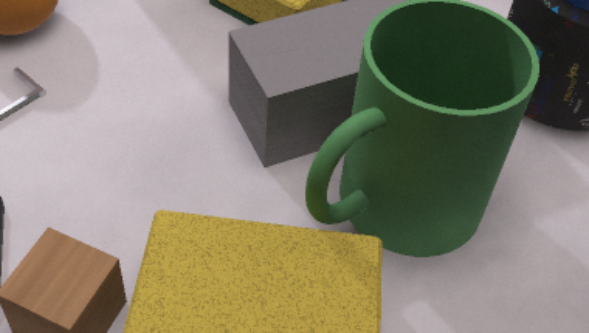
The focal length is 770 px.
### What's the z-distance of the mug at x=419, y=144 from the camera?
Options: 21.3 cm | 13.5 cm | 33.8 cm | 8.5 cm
33.8 cm

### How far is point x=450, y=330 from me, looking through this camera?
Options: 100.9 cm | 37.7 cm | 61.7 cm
37.7 cm

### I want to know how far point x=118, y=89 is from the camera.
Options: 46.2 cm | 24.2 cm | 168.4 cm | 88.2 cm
46.2 cm

